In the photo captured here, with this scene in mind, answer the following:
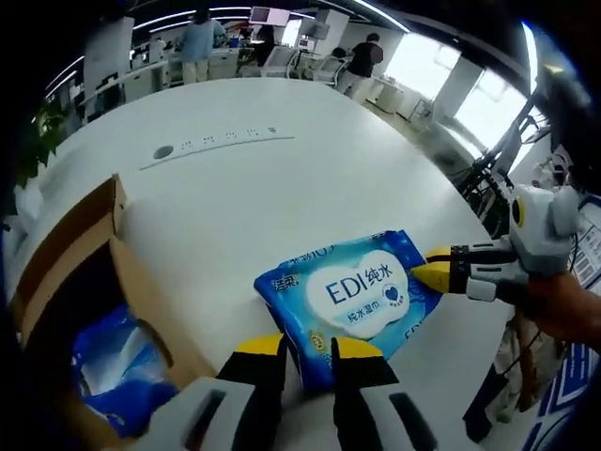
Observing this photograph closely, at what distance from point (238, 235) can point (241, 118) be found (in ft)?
0.967

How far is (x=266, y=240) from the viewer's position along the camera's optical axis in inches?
8.24

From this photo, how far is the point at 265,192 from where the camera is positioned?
24.5 centimetres

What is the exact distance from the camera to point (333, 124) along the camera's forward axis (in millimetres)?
422

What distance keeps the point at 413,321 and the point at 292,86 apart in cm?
77.9

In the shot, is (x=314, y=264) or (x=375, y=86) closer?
(x=314, y=264)

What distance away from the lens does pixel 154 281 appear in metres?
0.151

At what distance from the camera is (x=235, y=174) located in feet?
0.817

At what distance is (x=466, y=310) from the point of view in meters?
0.231

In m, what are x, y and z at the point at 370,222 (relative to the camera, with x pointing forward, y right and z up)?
(0.266, 0.085, 0.028)

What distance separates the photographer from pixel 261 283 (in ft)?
0.482

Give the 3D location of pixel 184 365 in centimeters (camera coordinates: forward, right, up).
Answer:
(11.9, -10.5, -10.3)

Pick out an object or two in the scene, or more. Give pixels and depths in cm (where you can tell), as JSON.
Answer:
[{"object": "wipes pack", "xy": [349, 301], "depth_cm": 15.6}, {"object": "table", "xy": [244, 197], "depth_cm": 23.2}, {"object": "open box", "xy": [89, 282]}]

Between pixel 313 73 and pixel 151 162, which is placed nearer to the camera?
pixel 151 162

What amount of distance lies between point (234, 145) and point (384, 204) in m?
0.265

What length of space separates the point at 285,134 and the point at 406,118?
13.268 ft

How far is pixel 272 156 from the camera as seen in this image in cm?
28.9

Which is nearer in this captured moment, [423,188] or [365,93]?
[423,188]
